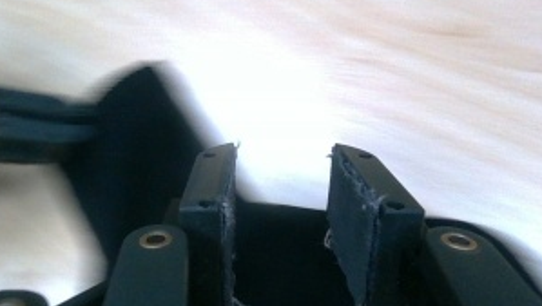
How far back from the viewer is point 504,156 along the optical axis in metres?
0.179

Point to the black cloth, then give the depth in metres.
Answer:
(287, 305), 0.153 metres

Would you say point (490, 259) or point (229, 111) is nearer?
point (490, 259)

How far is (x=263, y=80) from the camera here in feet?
0.672

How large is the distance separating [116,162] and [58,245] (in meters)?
0.046

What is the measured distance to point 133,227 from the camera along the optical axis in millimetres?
172

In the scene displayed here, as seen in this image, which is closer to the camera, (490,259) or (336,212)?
(490,259)

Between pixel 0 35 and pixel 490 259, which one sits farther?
pixel 0 35

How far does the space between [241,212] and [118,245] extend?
0.186 feet

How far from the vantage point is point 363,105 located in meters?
0.194

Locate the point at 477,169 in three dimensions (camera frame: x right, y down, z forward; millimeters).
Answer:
(90, 7, 178)

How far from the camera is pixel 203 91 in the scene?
0.205 metres

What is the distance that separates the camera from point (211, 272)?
0.249ft

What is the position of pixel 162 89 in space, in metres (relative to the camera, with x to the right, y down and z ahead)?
(-0.057, -0.033, 0.202)

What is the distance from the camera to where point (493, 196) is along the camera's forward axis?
0.172 m

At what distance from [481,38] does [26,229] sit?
0.243m

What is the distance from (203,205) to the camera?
76 mm

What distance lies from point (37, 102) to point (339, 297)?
15.6 cm
